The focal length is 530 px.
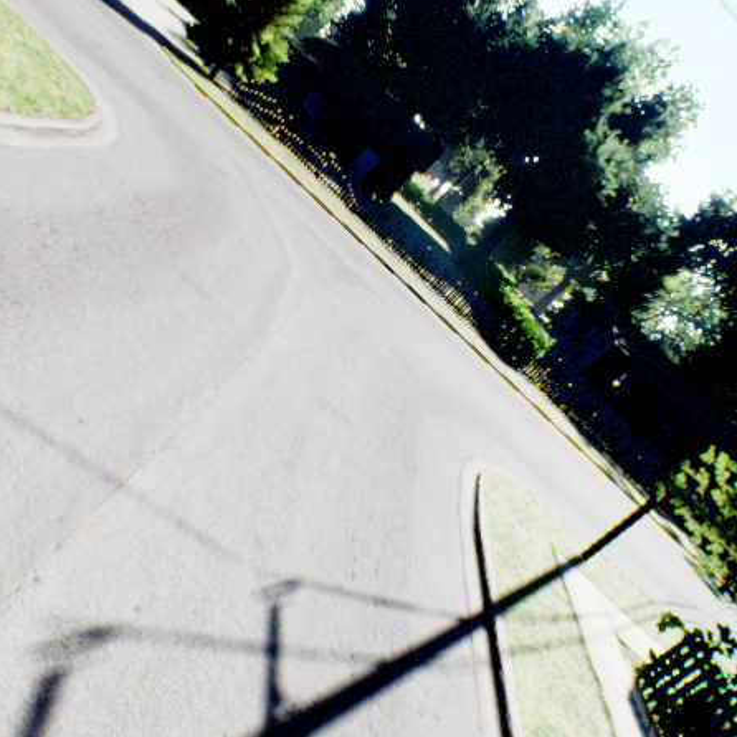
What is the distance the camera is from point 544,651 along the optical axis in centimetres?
722

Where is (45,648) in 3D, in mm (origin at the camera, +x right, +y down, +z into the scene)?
(-1793, 1531, 3261)

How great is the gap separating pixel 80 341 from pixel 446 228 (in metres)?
61.8

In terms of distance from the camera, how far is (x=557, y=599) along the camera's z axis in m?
8.75

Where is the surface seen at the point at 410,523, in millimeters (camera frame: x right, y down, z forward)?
(573, 1994, 7286)

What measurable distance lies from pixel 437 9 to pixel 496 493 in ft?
186

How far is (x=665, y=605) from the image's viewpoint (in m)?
13.7

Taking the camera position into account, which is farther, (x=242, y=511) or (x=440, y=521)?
(x=440, y=521)

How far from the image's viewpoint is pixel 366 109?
31.8 meters

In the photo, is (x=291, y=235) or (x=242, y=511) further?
(x=291, y=235)

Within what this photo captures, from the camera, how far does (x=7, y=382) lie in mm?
4235

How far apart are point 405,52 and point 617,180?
34.1m

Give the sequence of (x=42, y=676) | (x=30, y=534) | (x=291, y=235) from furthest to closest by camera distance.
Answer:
(x=291, y=235) > (x=30, y=534) > (x=42, y=676)

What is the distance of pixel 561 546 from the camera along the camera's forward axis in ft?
35.3

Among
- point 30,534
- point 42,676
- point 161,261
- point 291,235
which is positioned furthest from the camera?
point 291,235

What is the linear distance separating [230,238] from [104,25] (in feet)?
34.0

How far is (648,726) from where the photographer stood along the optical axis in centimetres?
792

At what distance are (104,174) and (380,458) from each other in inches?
236

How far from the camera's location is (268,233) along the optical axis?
11734 mm

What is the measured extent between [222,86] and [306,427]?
21.1 metres

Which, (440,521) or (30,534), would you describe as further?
(440,521)

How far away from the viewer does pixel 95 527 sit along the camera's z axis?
396 centimetres

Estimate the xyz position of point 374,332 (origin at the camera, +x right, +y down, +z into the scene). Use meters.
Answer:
(0.15, -0.87, 12.20)
